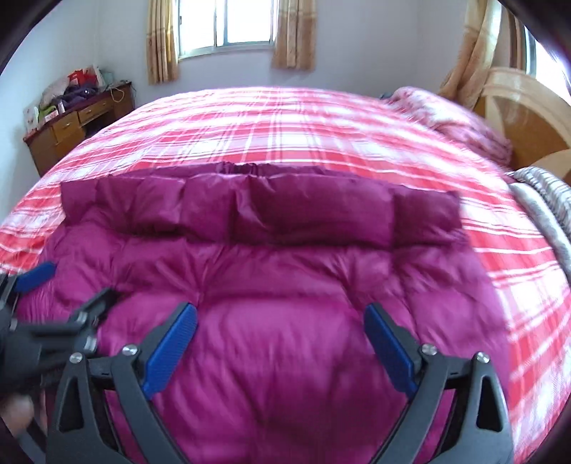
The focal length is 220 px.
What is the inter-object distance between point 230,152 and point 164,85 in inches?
79.84

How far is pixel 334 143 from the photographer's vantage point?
345 millimetres

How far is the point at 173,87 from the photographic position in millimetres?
1473

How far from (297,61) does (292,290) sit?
70.83 inches

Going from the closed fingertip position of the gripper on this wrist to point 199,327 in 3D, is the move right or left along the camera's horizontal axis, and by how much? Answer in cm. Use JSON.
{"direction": "left", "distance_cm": 4.3}

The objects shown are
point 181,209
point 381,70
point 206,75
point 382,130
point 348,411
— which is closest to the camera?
point 348,411

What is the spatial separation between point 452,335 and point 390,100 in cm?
118.9

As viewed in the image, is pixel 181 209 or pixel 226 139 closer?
pixel 181 209

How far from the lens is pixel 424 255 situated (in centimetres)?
12.5

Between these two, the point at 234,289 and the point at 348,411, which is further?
the point at 234,289

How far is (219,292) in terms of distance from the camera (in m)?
0.122

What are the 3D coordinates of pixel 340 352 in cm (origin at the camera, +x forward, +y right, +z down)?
(9.3, 3.0, 5.4)

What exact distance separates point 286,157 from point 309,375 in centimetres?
27.8

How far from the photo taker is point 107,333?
0.094m

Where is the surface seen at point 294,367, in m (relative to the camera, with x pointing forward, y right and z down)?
(0.089, 0.007, 0.058)

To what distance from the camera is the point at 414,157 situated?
345 mm

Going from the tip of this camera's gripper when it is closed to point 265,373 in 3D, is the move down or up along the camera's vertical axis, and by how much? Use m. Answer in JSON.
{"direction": "down", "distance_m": 0.024}

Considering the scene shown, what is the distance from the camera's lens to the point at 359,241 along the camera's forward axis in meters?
0.137

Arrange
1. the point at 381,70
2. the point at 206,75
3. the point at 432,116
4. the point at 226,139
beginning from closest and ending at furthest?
the point at 226,139 → the point at 432,116 → the point at 381,70 → the point at 206,75

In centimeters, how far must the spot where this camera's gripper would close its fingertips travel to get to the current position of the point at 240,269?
3.2

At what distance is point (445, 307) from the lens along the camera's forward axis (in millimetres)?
100

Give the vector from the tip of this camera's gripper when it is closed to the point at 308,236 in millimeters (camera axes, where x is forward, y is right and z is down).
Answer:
(9, 18, -41)

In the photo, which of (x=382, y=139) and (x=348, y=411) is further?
(x=382, y=139)

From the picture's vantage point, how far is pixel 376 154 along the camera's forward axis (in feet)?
1.083

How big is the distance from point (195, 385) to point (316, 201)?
0.126 metres

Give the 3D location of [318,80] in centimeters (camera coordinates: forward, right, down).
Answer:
(139.4, 32.1, -132.8)

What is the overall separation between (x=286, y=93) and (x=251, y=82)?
1066 mm
